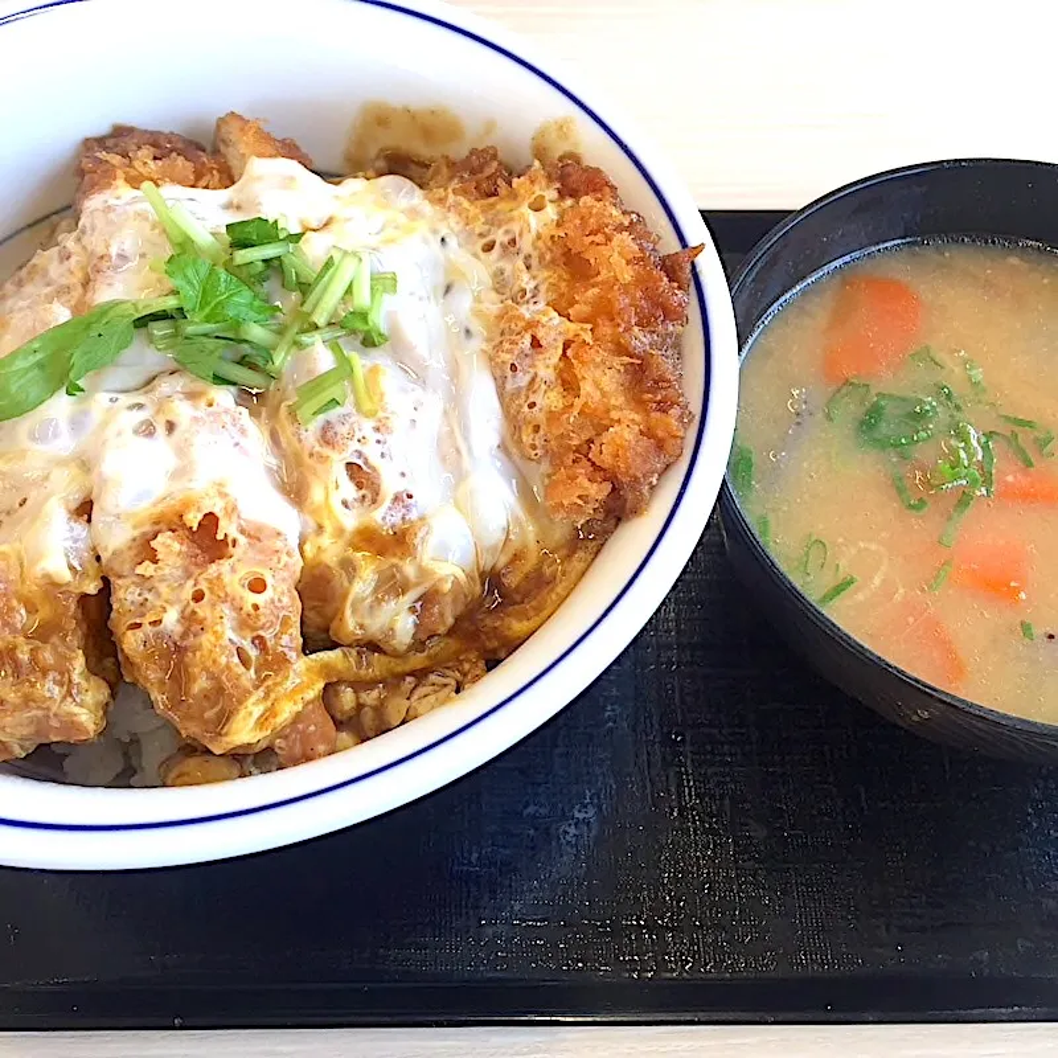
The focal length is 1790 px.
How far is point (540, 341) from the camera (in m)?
0.316
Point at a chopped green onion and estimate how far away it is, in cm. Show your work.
Position in the image: (898, 421)
Edges: (860, 429), (938, 413)
Apparent size = √((938 - 860)² + (429 - 413)²) = 80 px
Real size ≈ 1.6 cm
Distance = focal length · real size / apparent size = 1790 · 1.6 / 80 = 35.8 cm
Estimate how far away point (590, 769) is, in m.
0.332
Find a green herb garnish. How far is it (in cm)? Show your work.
Position in the image: (214, 292)
Edges: (165, 267), (269, 319)
Apparent size = √((269 - 165)² + (319 - 267)²) = 116 px
Real size ≈ 2.0 cm
Distance = focal length · real size / apparent size = 1790 · 2.0 / 116 = 30.9 cm
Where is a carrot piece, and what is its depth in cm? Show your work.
Position in the image: (870, 328)
Edges: (833, 384), (901, 282)
Apparent size = √((901 - 833)² + (384 - 282)²) = 123 px
Real size ≈ 2.6 cm
Distance = focal length · real size / apparent size = 1790 · 2.6 / 123 = 37.8 cm
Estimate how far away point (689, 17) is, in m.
0.456
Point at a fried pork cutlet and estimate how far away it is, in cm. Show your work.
Position in the image: (578, 328)
Edges: (493, 148), (634, 513)
Apparent size = √((634 - 493)² + (513 - 148)²) = 391 px
Real size ≈ 6.9 cm
Distance = focal length · real size / apparent size = 1790 · 6.9 / 391 = 31.6 cm
